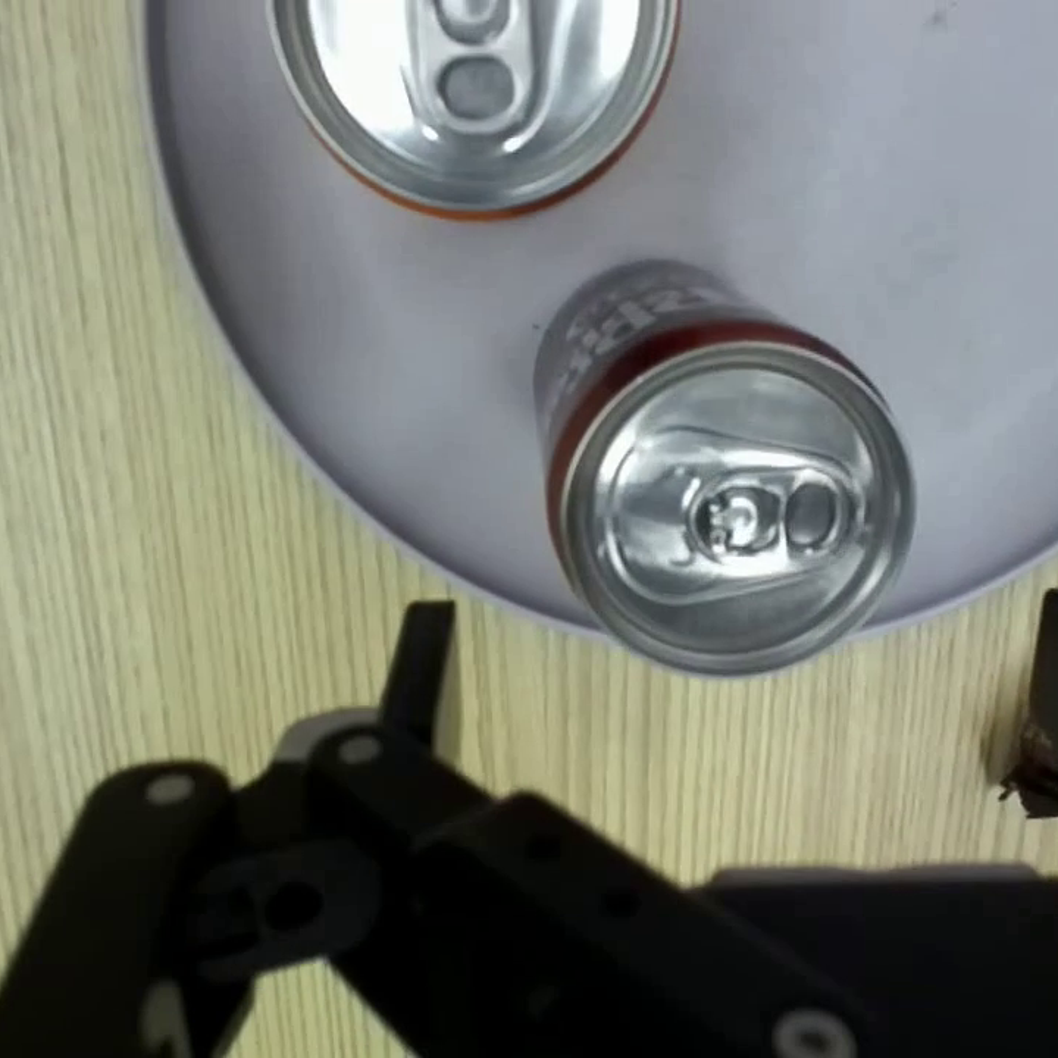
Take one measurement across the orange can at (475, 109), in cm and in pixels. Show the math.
Physical size ≈ 4.8 cm
Edge pixels: (300, 109), (651, 109)
Size in pixels = 651 - 300 = 351 px
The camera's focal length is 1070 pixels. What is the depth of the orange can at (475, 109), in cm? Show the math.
Depth = focal length * physical size / size in pixels = 1070 * 4.8 / 351 = 14.6 cm
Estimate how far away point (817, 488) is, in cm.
16.3
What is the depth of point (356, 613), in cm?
27.8
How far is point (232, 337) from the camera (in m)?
0.24
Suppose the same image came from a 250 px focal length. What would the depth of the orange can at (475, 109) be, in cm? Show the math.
Depth = focal length * physical size / size in pixels = 250 * 4.8 / 351 = 3.4 cm
